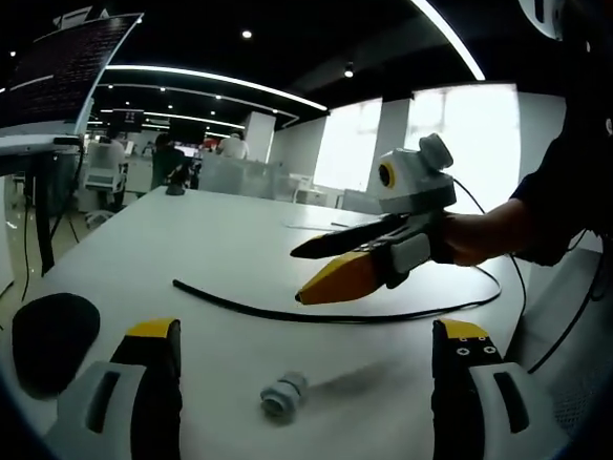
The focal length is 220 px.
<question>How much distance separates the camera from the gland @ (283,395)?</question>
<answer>It's roughly 10.5 centimeters from the lens.</answer>
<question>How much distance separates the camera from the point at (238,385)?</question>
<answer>It's roughly 12.2 centimeters from the lens.</answer>
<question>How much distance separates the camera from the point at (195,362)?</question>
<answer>It's roughly 13.0 centimeters from the lens.</answer>
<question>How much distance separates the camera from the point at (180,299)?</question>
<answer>It's roughly 19.9 centimeters from the lens.</answer>
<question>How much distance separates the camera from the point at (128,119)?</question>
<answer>It's roughly 233.0 centimeters from the lens.</answer>
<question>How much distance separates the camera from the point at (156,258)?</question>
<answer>It's roughly 26.8 centimeters from the lens.</answer>
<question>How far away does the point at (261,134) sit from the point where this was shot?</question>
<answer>The camera is 588.0 centimeters from the point at (261,134).</answer>
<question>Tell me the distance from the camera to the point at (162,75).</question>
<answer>Roughly 330.5 centimeters.</answer>
